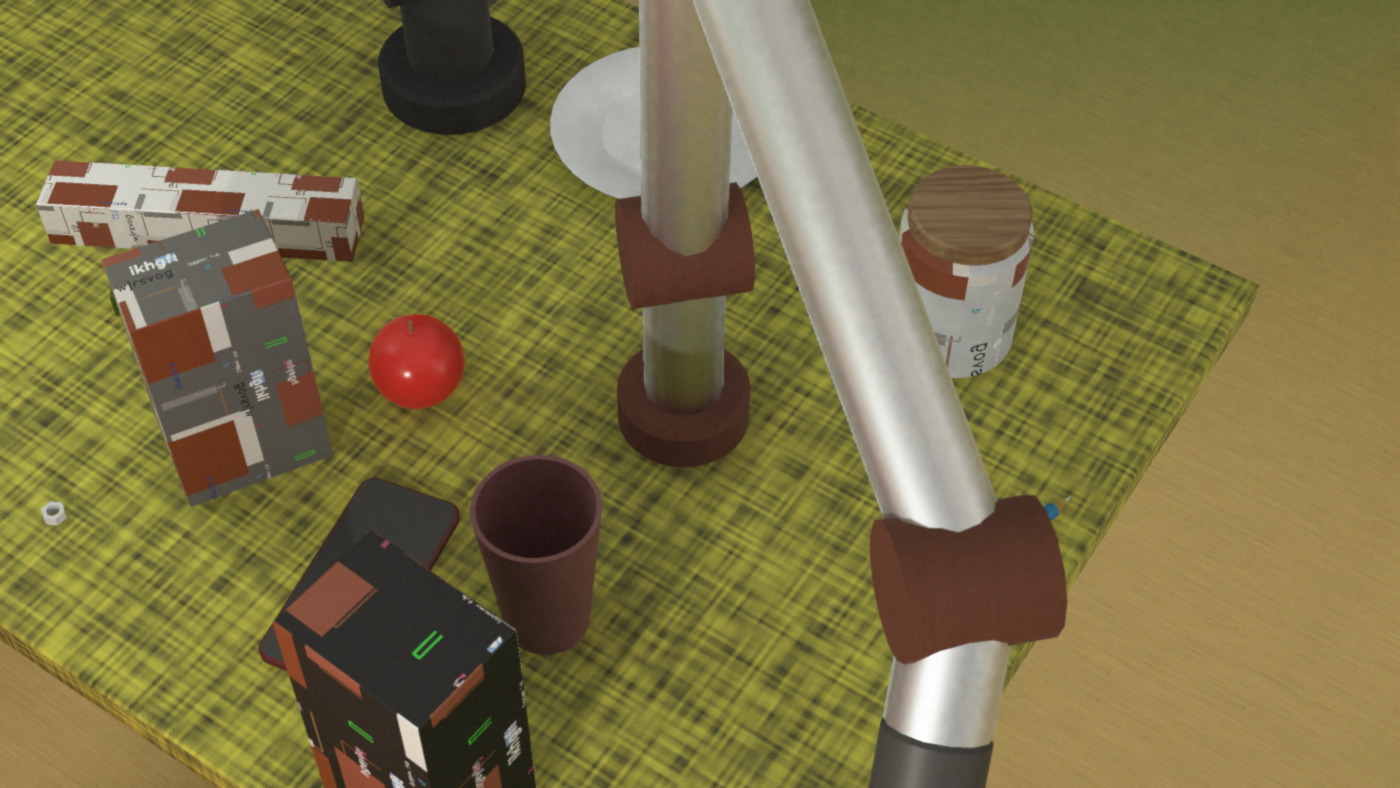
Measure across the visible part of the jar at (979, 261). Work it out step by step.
Actual size: about 12.6 cm
Opposite edges: (945, 168), (1010, 343)
Size in the image = sqrt((1010 - 945)^2 + (343 - 168)^2) = 187 px
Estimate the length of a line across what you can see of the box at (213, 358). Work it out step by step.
Actual size: about 9.5 cm
Opposite edges: (144, 383), (303, 328)
Size in the image = sqrt((303 - 144)^2 + (383 - 328)^2) = 168 px
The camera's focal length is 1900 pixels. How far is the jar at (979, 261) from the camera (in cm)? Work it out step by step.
Distance = focal length * actual size / size in the image = 1900 * 12.6 / 187 = 128.0 cm
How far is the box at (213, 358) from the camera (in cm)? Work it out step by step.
Distance = focal length * actual size / size in the image = 1900 * 9.5 / 168 = 107.4 cm
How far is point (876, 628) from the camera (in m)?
1.142
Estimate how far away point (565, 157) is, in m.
1.371
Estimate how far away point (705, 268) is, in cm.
108.7
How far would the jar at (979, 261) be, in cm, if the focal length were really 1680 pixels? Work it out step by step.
Distance = focal length * actual size / size in the image = 1680 * 12.6 / 187 = 113.2 cm
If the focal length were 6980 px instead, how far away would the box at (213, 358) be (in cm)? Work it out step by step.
Distance = focal length * actual size / size in the image = 6980 * 9.5 / 168 = 394.7 cm
